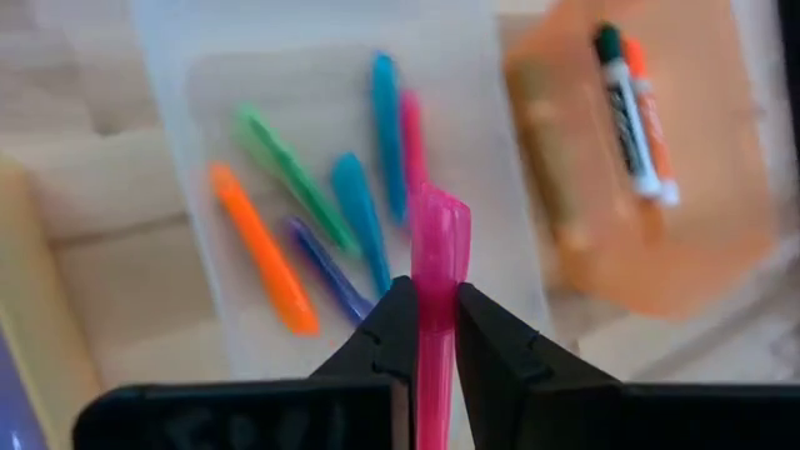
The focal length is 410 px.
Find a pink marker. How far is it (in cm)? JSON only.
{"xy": [409, 101], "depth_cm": 21.8}
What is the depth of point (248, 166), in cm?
18.8
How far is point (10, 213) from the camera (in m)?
0.139
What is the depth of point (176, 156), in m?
0.176
